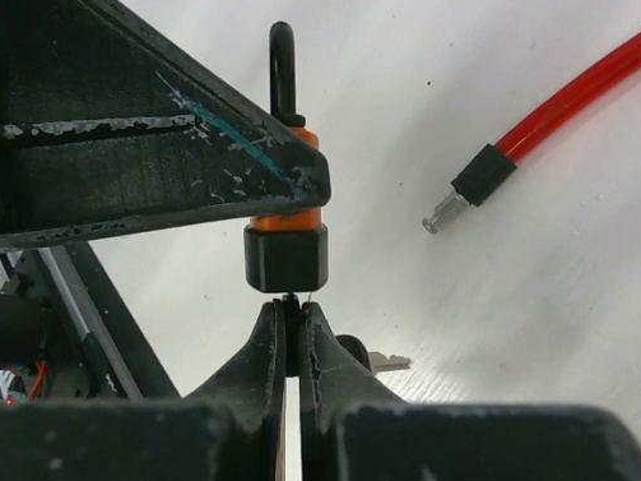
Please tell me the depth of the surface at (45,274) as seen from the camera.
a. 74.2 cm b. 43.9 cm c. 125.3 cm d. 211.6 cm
b
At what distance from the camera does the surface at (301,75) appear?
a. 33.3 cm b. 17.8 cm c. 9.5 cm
a
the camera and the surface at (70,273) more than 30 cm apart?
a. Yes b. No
a
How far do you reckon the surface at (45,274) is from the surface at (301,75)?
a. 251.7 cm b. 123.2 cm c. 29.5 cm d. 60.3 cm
c
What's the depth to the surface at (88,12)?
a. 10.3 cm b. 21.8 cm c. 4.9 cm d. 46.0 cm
a
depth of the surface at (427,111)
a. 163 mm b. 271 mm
b
